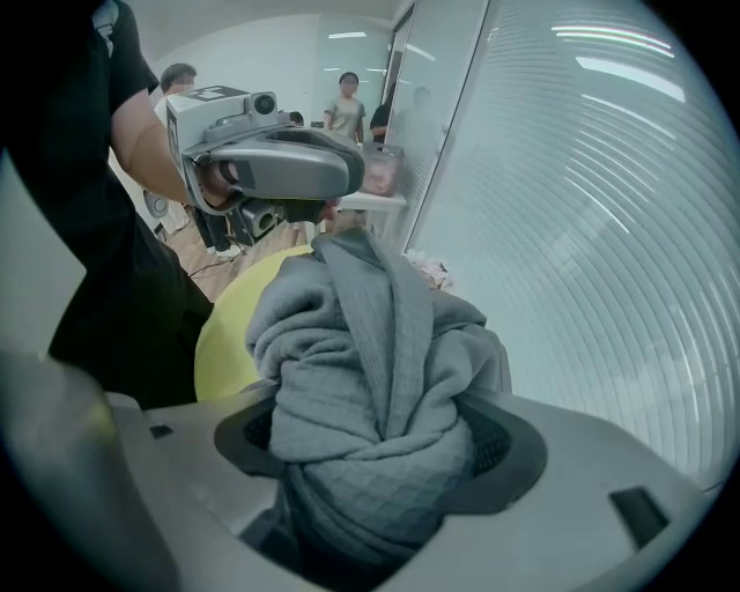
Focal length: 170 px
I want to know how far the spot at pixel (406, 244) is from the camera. about 0.927 m
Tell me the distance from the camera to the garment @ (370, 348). about 0.079 m
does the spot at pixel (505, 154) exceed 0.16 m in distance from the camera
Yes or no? yes
